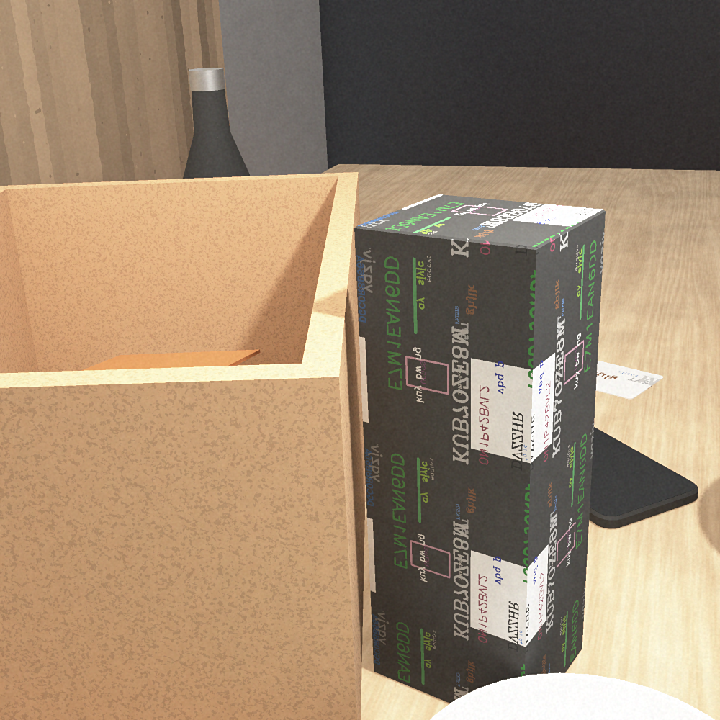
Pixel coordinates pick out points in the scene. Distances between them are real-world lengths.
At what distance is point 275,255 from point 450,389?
34.9cm

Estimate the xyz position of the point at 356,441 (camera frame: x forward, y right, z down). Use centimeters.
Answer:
(47.0, -0.2, 4.0)

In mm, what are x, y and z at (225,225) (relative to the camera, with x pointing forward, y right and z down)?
(676, -96, -95)

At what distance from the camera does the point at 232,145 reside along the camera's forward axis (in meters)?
0.84

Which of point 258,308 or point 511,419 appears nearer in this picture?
point 511,419

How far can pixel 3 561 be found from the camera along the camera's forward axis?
349 millimetres

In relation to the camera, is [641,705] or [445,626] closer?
[641,705]

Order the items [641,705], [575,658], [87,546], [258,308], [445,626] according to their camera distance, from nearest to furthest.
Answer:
[87,546], [641,705], [445,626], [575,658], [258,308]

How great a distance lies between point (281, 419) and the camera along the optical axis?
1.072 feet

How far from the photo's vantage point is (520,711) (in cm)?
37.9

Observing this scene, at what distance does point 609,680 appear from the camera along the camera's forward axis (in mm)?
380

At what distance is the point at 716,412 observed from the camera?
0.68 m

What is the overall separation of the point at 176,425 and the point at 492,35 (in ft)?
9.90

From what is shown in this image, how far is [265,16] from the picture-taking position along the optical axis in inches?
135.69

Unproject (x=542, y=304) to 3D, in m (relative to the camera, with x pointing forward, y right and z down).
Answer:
(0.333, 0.064, -0.019)

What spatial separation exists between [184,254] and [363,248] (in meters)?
0.35

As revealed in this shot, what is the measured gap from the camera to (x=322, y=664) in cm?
36.4

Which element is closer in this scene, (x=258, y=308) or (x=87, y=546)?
(x=87, y=546)

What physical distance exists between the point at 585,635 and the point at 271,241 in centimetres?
35.5

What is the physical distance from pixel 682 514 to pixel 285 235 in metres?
0.32

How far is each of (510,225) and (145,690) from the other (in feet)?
0.74

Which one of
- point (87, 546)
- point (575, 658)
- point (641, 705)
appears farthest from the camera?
point (575, 658)

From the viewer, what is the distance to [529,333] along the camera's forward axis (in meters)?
0.33
